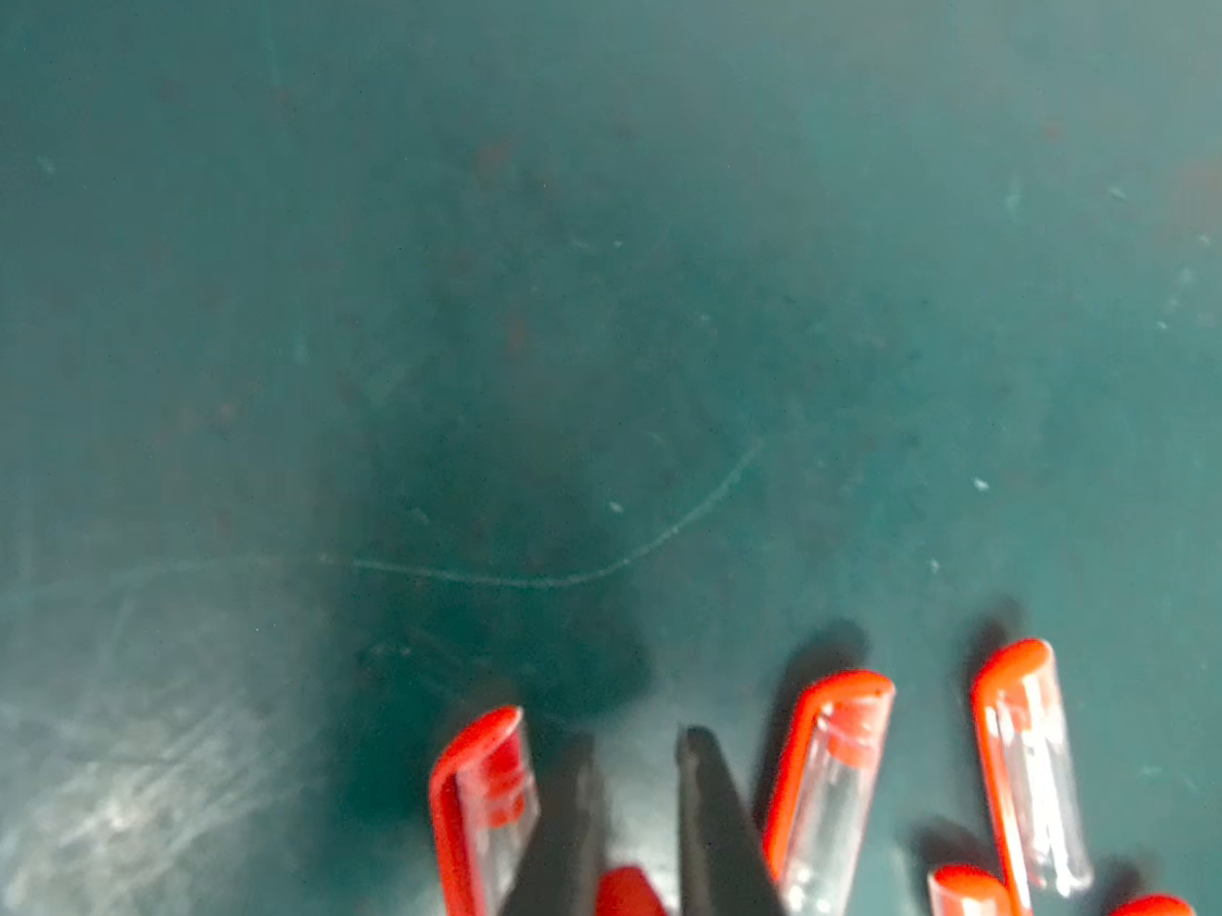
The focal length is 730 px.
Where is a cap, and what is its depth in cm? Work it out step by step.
Location: (840, 714)
Edges: (772, 793), (867, 814)
Apparent size = √((867 - 772)² + (814 - 793)²) = 97 px
True size ≈ 1.4 cm
Depth = focal length · true size / apparent size = 730 · 1.4 / 97 = 10.5 cm
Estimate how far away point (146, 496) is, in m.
0.09
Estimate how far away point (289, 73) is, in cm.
9.5
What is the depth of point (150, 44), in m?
0.09
